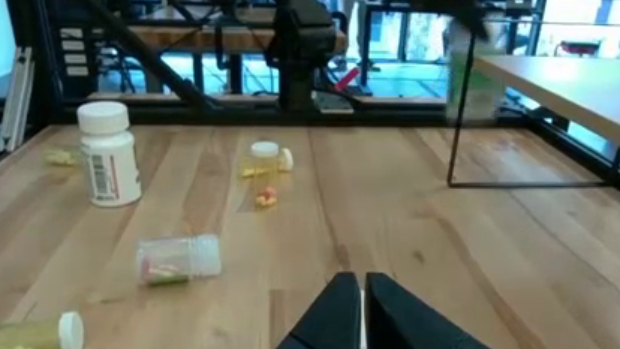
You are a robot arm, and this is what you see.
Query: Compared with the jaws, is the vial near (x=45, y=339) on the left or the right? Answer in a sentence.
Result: To reach the vial near (x=45, y=339), the hand has to go left.
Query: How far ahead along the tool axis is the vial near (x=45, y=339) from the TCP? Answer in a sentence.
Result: The remaining forward travel before the fingers are even with the vial near (x=45, y=339) is 149 millimetres.
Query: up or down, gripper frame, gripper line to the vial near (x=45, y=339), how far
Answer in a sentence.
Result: According to the wrist camera, the vial near (x=45, y=339) sits relative to the claw's center line at 118 millimetres down.
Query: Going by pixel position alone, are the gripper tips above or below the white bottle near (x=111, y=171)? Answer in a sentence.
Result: The gripper tips appear below the white bottle near (x=111, y=171) in the photo.
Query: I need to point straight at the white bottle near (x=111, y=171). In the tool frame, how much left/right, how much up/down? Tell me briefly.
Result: Move 217 millimetres left and 71 millimetres down.
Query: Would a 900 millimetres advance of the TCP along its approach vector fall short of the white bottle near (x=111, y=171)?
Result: No
